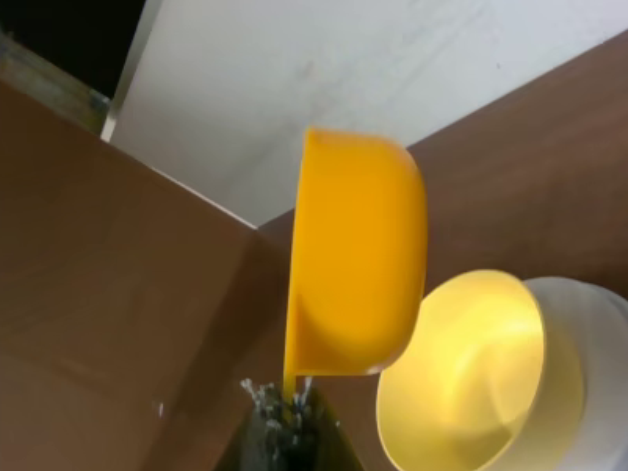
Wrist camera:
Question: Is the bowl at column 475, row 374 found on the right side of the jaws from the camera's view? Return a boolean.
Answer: true

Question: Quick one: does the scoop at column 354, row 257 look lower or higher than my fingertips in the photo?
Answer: In the photo, the scoop at column 354, row 257 appears higher than the fingertips.

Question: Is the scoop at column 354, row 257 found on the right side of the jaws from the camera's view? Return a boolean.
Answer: true

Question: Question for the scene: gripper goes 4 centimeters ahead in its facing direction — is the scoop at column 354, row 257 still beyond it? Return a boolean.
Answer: false

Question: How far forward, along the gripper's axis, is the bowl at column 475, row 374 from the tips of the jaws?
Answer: Something like 17.6 centimeters.

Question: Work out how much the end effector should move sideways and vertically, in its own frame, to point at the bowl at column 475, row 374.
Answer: Shift 10.9 centimeters right and 14.4 centimeters down.

